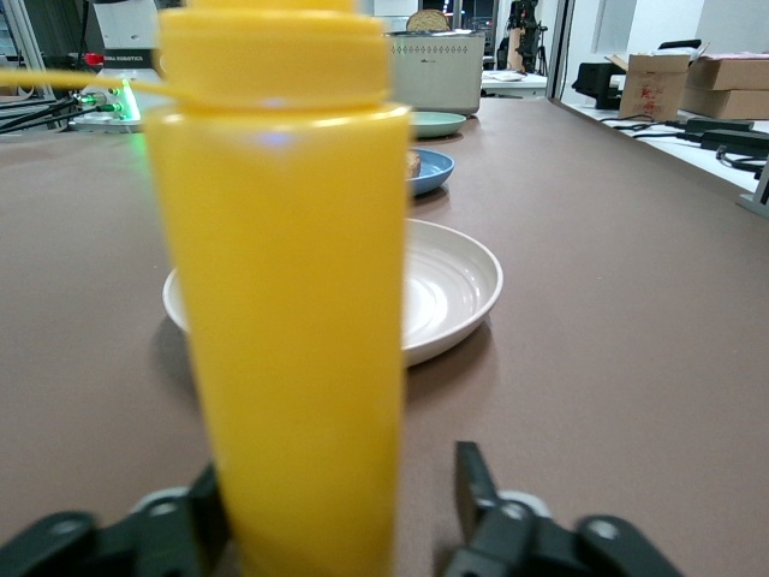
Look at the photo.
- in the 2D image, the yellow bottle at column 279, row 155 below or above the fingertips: above
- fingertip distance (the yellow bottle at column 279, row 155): 12.9 centimeters
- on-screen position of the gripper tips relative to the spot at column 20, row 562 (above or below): above
